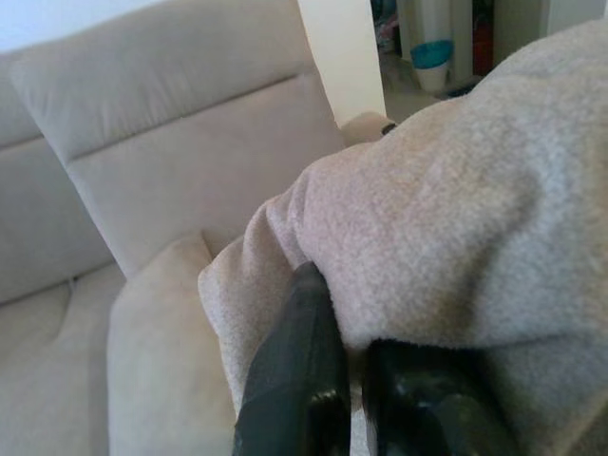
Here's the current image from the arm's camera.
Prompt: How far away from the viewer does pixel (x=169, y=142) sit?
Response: Estimated at 831 mm.

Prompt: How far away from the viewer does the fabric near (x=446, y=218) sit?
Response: Estimated at 55 mm.

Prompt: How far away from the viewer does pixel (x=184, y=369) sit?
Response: Estimated at 583 mm.

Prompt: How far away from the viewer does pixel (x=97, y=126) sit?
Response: Estimated at 790 mm.

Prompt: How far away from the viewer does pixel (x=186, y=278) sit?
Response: Estimated at 747 mm.

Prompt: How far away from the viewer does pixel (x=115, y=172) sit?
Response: Estimated at 824 mm.

